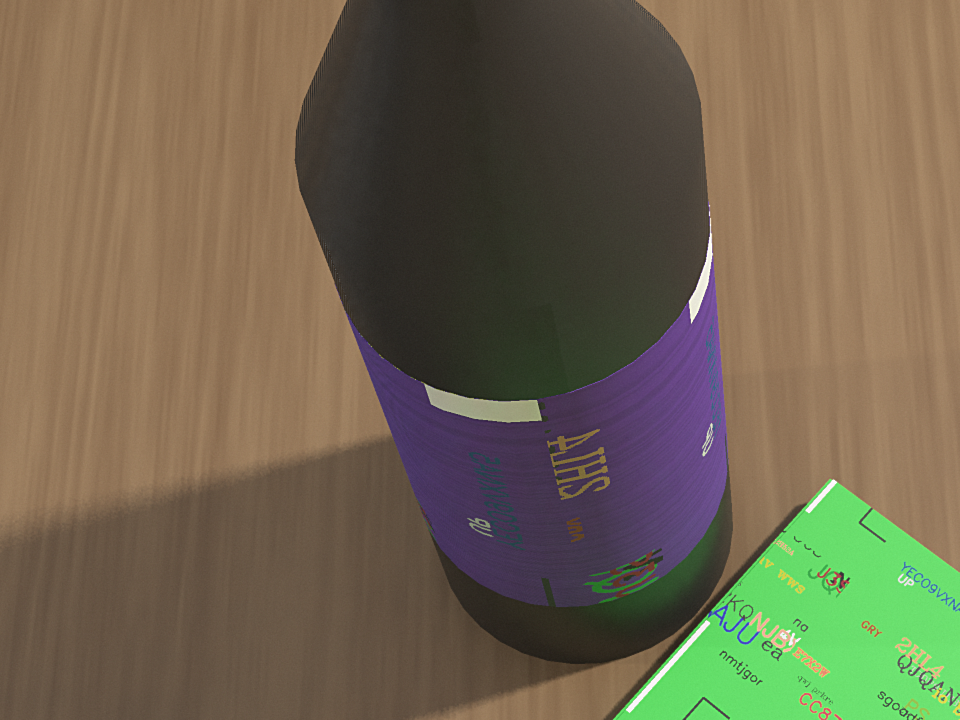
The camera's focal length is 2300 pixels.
**Question:** distance camera point <342, 218>
**Answer:** 16.2 in

**Question:** distance camera point <487, 368>
**Answer:** 16.9 in

**Question:** distance camera point <498, 597>
**Answer:** 21.4 in

**Question:** distance camera point <42, 38>
**Answer:** 26.9 in

